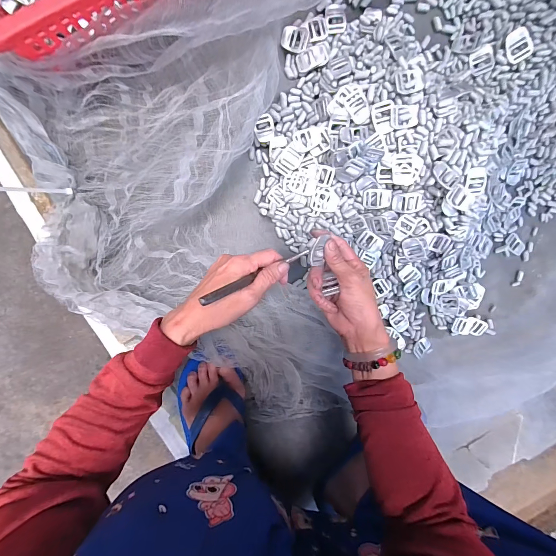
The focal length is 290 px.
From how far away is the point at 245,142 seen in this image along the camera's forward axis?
0.38 m

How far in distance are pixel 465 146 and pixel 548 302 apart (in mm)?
347

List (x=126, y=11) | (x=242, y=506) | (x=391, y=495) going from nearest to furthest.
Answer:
1. (x=242, y=506)
2. (x=391, y=495)
3. (x=126, y=11)

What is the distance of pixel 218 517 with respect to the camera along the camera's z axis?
0.519ft

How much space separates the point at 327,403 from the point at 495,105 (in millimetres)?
515

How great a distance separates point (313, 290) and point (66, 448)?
0.914 ft

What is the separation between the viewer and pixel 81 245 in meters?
0.38

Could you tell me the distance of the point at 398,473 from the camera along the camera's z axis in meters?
0.30

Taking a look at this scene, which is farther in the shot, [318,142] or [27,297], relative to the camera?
[27,297]

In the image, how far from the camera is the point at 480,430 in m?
0.54

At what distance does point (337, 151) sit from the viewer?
0.40 metres

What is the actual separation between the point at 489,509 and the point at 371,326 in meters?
0.26

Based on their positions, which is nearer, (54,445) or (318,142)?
(54,445)

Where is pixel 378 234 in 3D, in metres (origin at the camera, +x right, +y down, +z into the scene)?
(0.154, -0.068, 0.453)

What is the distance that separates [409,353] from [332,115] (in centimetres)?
40.9

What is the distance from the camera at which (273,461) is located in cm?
53.4

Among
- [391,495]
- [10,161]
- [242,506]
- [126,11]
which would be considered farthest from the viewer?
[10,161]

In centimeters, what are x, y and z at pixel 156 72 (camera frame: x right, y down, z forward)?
(-16.6, -27.9, 40.0)

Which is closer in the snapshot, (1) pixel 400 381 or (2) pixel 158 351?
(2) pixel 158 351

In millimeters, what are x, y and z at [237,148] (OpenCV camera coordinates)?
(-51, -162, 369)

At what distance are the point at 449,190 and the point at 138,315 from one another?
0.46 m

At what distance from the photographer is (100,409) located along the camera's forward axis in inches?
10.64

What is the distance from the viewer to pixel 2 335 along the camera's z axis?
57.3 centimetres
